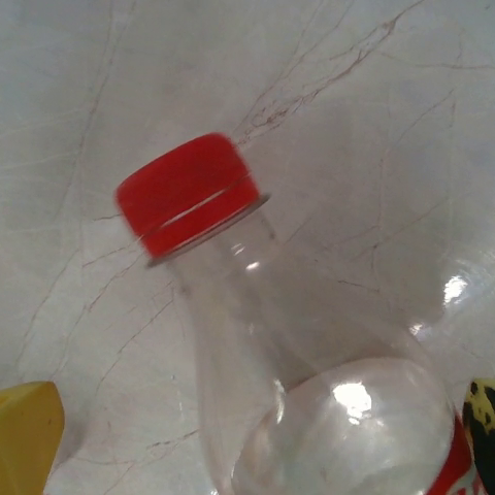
**Question:** Relative to the gripper, how far over to the left or right is the bottle seen at (355, 433), in cm?
**Answer:** right: 2.5 centimetres

**Question:** Along the gripper's axis, how far is the bottle seen at (355, 433) ahead of the jaws, in cm?
**Answer:** 0.7 centimetres

**Question:** tell me up or down in the wrist image to point at the bottle seen at (355, 433)
**Answer:** down

